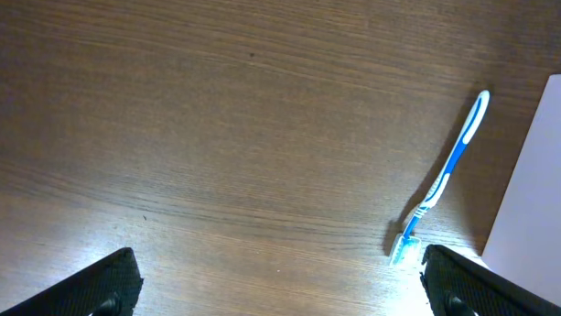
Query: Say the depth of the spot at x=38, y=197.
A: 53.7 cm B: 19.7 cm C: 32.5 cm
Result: C: 32.5 cm
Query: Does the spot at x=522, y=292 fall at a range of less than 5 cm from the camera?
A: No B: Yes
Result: A: No
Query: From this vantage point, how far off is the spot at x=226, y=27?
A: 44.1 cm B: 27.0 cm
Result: B: 27.0 cm
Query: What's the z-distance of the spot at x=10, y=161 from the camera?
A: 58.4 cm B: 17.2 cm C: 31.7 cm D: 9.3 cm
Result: C: 31.7 cm
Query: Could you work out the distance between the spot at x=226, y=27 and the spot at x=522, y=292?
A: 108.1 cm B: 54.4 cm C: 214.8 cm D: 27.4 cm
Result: D: 27.4 cm
